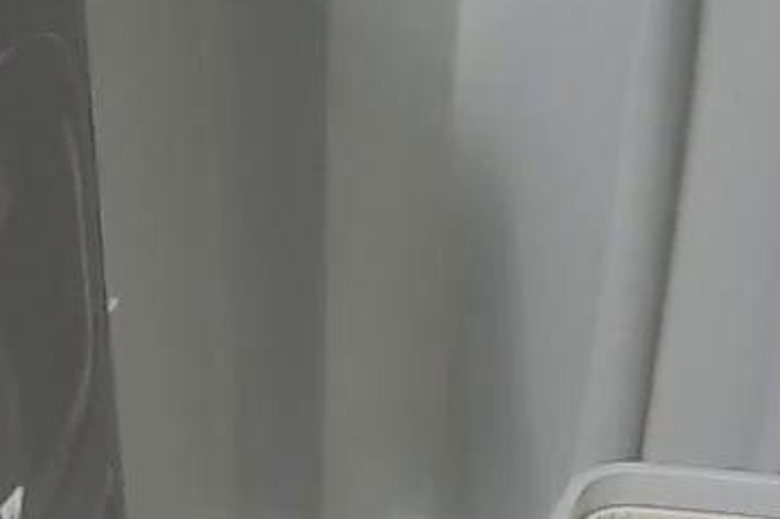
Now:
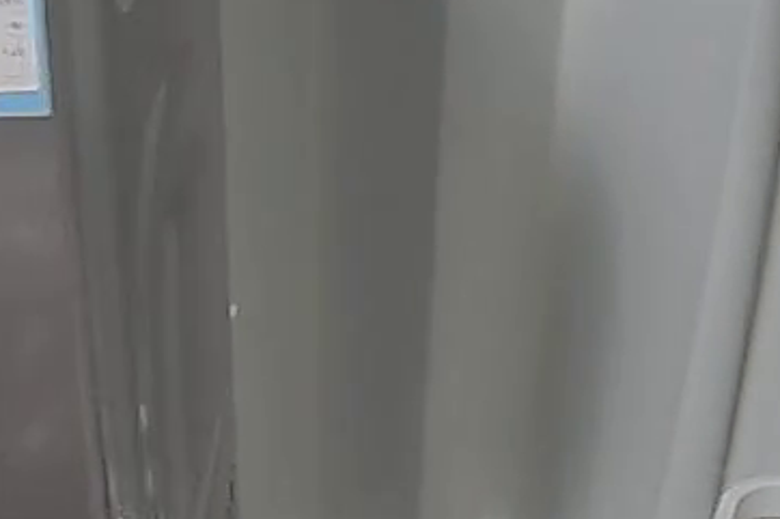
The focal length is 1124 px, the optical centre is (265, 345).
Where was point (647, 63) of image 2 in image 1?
[540, 57]
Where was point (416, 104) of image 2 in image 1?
[306, 100]
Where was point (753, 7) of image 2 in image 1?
[640, 0]
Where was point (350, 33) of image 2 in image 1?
[243, 32]
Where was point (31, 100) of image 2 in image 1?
out of view
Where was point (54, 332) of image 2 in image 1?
out of view
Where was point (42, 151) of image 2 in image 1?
out of view
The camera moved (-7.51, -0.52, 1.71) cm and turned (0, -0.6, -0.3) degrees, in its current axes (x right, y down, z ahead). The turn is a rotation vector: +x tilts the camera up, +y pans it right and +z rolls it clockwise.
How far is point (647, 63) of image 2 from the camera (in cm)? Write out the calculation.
In image 1: (540, 57)
Lens distortion: too large to triangulate
Estimated depth ≈ 87.0 cm
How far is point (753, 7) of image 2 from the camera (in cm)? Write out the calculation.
In image 1: (640, 0)
Lens distortion: too large to triangulate
Estimated depth ≈ 79.5 cm
